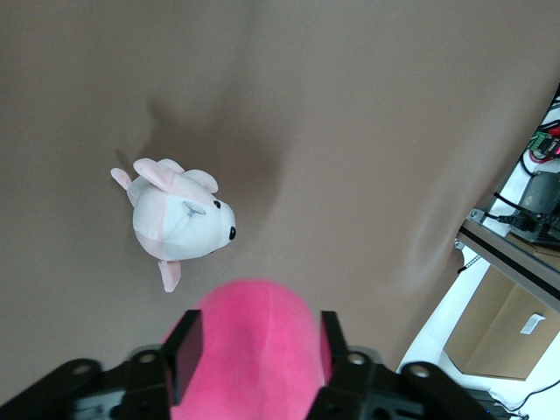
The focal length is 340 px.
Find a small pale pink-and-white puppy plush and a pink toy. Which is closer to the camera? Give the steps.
Small pale pink-and-white puppy plush: pixel (179, 220), depth ≈ 34.4 cm
Pink toy: pixel (259, 371), depth ≈ 17.7 cm
Comparison: 17.7 < 34.4
Closer: pink toy
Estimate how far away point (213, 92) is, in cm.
44.0
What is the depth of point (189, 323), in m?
0.145
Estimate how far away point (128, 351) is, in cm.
58.2
